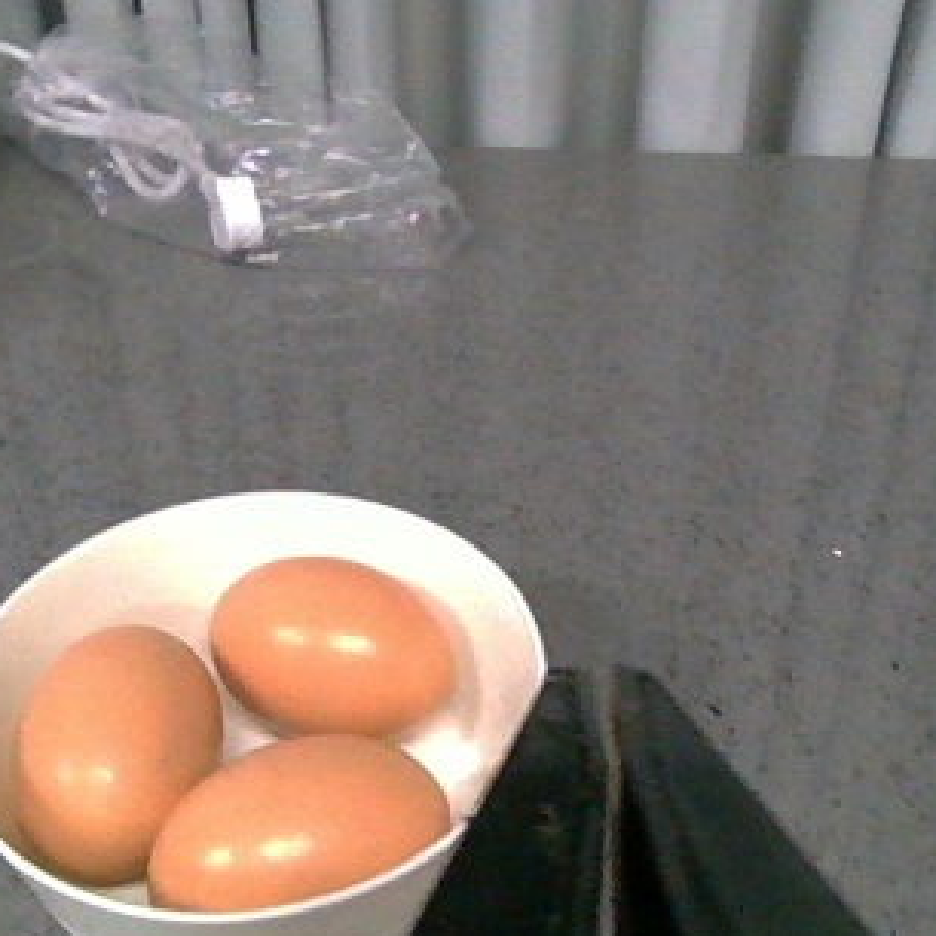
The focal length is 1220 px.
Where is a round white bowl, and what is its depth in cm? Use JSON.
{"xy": [151, 570], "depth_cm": 28.5}
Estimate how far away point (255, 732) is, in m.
0.275
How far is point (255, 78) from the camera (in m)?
0.590
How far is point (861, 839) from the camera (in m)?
0.272
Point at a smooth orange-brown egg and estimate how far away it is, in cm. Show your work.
Location: (307, 815)
Edge pixels: (152, 856), (437, 784)
Size in the image = √((437 - 152)² + (856 - 784)²) = 294 px
Real size ≈ 5.4 cm
Depth = focal length × real size / size in the image = 1220 × 5.4 / 294 = 22.4 cm
